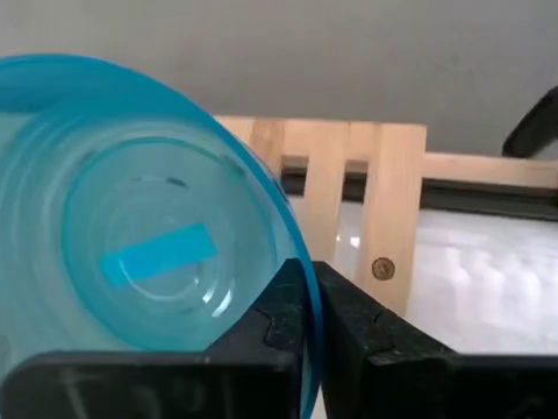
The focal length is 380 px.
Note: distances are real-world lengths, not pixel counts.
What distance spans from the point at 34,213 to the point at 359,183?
122mm

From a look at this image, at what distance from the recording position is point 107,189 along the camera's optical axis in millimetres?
133

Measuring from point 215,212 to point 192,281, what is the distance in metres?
0.03

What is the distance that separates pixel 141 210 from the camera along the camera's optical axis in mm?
135

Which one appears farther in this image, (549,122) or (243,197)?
(549,122)

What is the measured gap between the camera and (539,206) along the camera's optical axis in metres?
0.26

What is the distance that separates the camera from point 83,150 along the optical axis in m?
0.13

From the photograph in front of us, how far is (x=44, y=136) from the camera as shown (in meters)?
0.13

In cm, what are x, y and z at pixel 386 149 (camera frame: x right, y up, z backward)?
(4.0, 2.2, -14.0)

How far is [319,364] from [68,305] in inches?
4.14

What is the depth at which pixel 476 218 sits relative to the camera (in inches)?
10.91

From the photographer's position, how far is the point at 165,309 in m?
0.14

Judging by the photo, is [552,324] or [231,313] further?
[552,324]

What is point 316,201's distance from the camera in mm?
146

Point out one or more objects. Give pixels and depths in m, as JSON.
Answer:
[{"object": "bowl", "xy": [116, 233], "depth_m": 0.137}]

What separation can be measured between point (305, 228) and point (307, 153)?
30mm

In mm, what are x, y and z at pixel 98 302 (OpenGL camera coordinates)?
(-69, -35, -141)
